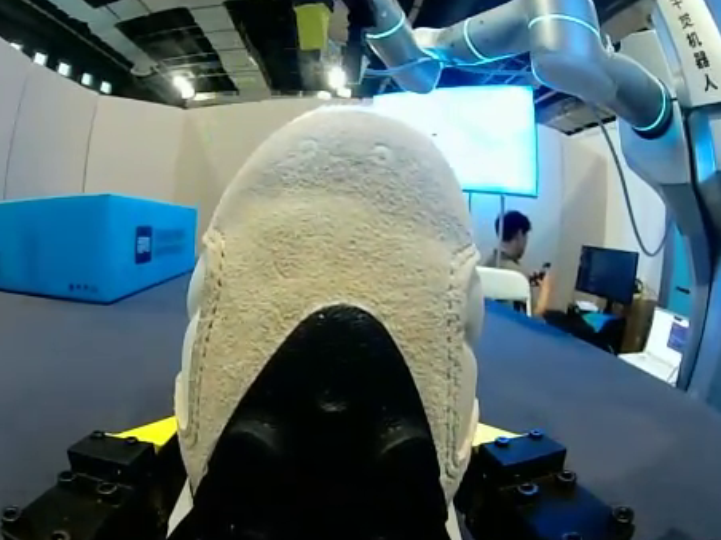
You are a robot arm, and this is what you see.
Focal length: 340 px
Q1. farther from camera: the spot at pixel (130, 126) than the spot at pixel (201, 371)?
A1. yes

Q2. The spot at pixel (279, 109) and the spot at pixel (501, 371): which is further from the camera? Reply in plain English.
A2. It's the spot at pixel (279, 109).

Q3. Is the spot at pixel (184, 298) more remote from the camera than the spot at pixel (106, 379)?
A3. yes

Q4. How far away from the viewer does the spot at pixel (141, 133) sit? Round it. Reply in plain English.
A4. Roughly 83 inches.

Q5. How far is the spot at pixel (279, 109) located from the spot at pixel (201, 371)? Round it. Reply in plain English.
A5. approx 106 inches

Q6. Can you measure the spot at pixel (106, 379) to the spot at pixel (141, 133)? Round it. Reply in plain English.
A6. Around 108 inches, point to point.

